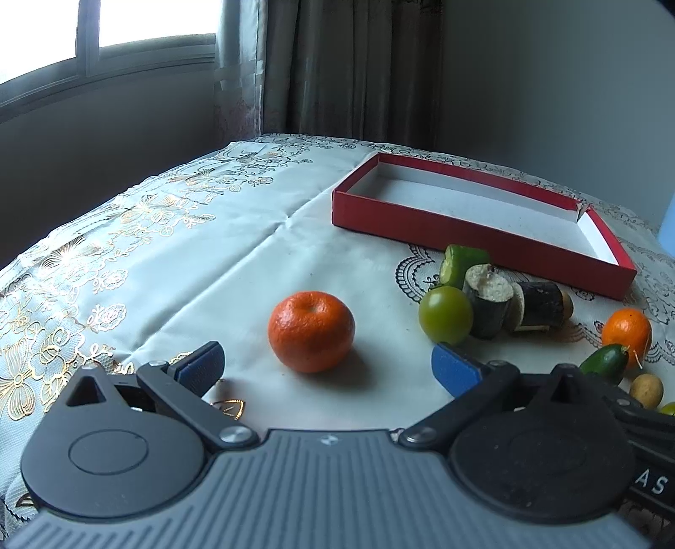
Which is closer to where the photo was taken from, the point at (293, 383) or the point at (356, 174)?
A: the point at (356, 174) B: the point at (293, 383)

B

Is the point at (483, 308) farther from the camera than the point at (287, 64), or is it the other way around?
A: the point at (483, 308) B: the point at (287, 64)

B

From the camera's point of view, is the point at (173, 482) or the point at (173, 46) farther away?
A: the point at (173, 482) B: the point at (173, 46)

B

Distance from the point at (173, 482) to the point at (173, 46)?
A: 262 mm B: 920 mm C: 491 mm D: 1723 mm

B

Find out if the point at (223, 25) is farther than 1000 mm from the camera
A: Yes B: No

B

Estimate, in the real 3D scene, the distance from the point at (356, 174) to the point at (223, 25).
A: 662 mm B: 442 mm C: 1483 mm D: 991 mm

A

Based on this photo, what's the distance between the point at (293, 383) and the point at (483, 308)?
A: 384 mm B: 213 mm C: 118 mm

C

